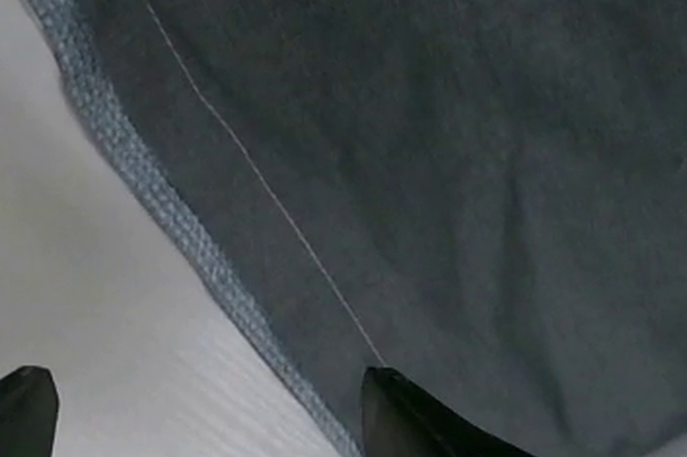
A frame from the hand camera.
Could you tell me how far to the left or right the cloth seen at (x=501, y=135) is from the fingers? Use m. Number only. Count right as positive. +0.077
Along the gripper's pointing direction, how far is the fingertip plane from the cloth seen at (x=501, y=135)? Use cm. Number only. 7.8
